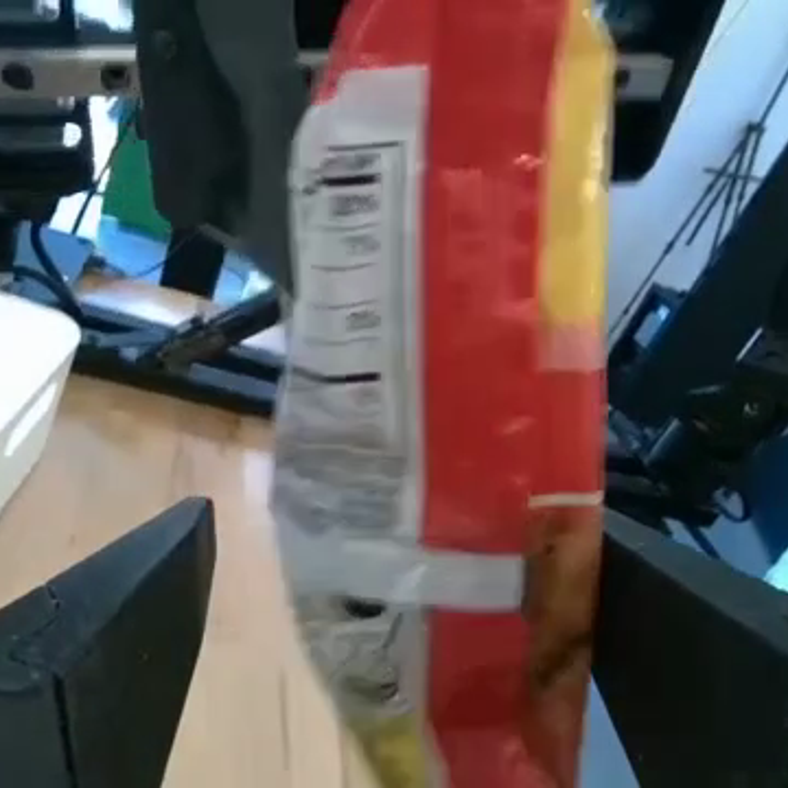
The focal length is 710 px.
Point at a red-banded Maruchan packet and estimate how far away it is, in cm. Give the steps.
Location: (438, 412)
Opposite edges: (283, 389), (603, 396)
Apparent size = sqrt((603 - 283)^2 + (396 - 389)^2) = 320 px
Real size: about 3.8 cm
Depth = focal length * real size / apparent size = 710 * 3.8 / 320 = 8.4 cm
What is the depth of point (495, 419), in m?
0.08
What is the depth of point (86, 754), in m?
0.06
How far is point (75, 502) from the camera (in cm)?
40.0
